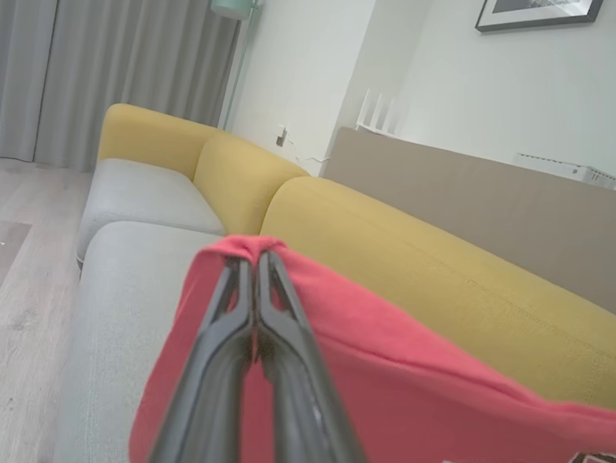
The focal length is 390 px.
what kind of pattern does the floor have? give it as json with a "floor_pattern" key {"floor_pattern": "wood grain"}
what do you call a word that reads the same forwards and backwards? a palindrome
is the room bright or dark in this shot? bright, a bit washed out
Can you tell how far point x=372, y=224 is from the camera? 1.05 meters
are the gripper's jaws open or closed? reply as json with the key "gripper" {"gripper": "closed"}
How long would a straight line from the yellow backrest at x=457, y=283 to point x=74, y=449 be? 0.71 meters
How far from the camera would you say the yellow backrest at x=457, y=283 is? 0.79 meters
